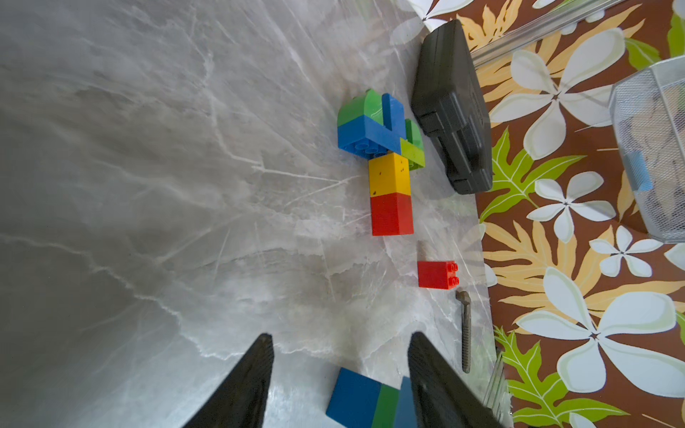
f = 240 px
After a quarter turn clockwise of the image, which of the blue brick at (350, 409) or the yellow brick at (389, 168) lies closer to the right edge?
the yellow brick
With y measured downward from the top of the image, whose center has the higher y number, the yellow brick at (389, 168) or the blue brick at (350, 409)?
the blue brick
